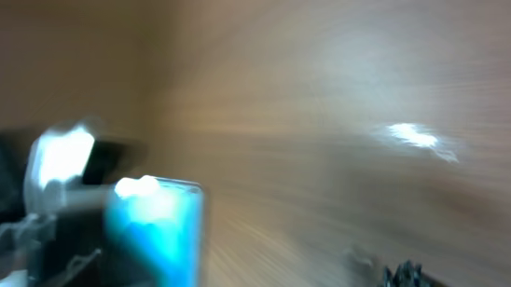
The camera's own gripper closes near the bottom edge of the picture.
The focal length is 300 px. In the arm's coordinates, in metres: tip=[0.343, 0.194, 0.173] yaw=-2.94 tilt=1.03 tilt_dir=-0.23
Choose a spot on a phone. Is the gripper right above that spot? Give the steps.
Phone: pixel (158, 244)
Spot straight below the gripper: (485, 211)
Offset right in the image ≈ -0.100 m
Offset up in the image ≈ -0.017 m
Image right, in the arm's axes = (cos(yaw), sin(yaw)) = (cos(-2.94), sin(-2.94)) = (-0.980, -0.200)
Image up, in the arm's axes = (-sin(yaw), cos(yaw)) = (0.200, -0.980)
Move = offset right × image right + offset up × image up = -0.100 × (-0.980, -0.200) + (-0.017) × (0.200, -0.980) = (0.095, 0.037) m
New position = tip + move = (0.343, 0.194) + (0.095, 0.037) = (0.438, 0.231) m
Distance to move = √(0.095² + 0.037²) = 0.102 m
Lined up (within 0.02 m)? 0.102 ≥ 0.02, so no
